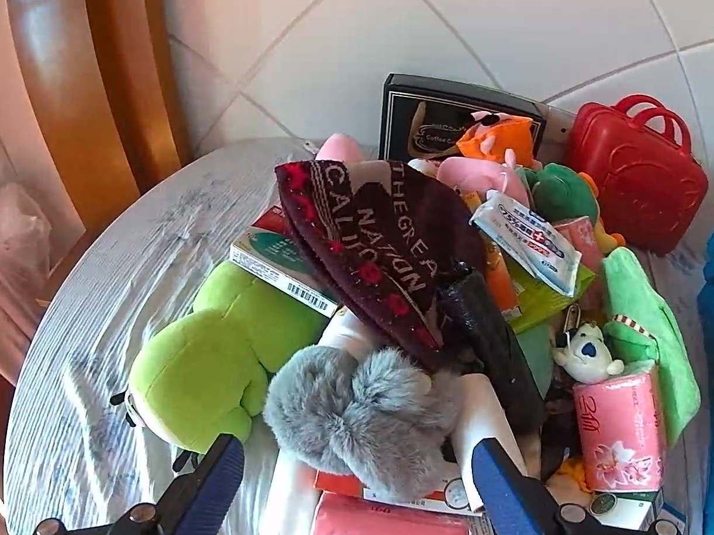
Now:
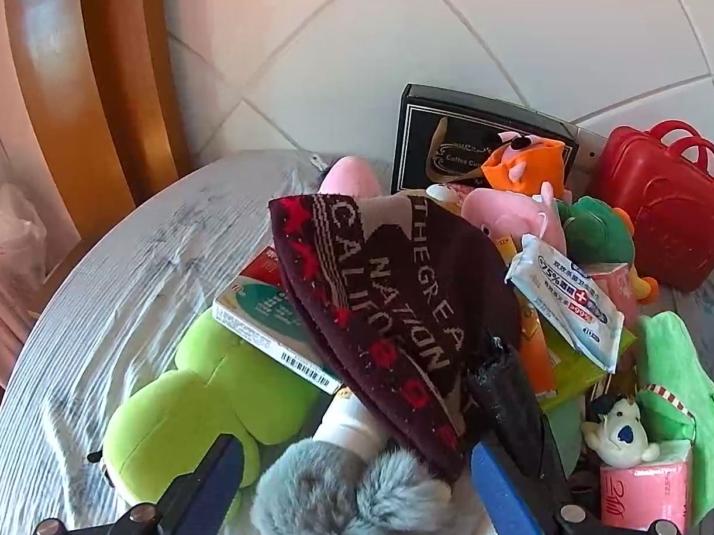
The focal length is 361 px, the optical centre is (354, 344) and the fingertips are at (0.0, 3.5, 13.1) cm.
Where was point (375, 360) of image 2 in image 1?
[364, 277]
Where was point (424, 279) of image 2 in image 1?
[403, 226]
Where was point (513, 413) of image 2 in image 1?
[481, 322]
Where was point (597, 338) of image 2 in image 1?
[555, 269]
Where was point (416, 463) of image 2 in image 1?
[399, 355]
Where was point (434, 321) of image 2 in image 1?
[412, 256]
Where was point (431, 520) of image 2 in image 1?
[416, 402]
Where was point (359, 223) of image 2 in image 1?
[348, 181]
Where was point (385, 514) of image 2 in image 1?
[376, 394]
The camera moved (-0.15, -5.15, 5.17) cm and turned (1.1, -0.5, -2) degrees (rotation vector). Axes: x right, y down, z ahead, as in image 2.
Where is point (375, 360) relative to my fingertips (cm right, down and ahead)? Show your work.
Same point in image 1: (364, 277)
Lens distortion: small
Corrected for the turn = (364, 277) rotated by (-1.1, 0.5, 2) degrees = (369, 285)
Shift in y = 285 - 360 = -75 px
Pixels from centre = 285 - 344 = -59 px
Depth = (focal length · move down - pixels from centre · move ahead) / shift = (361 · (-5.15) - (-59) · 5.17) / (-75) = (-1859.15 - (-305.03)) / (-75) = -1554.12 / (-75) = 20.7 cm
Right of the camera = (x - centre x) · depth / focal length = (375 - 354) · 20.7 / 361 = 1.2 cm
Down from the camera = (y - centre y) · depth / focal length = (360 - 344) · 20.7 / 361 = 0.9 cm
Offset = (right, down, depth) - fingertips = (1.2, 0.9, 20.7) - (0.0, 3.5, 13.1) = (1.2, -2.6, 7.6) cm
Between the fingers? no
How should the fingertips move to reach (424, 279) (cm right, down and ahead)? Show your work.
Same point in image 1: (403, 226)
Lens distortion: too large to triangulate
Depth ≈ 26.5 cm
Right of the camera ≈ 5.3 cm
Down from the camera ≈ -5.0 cm
Offset = (right, down, depth) - fingertips = (5.3, -5.0, 26.5) - (0.0, 3.5, 13.1) = (5.3, -8.5, 13.4) cm
Between the fingers? no
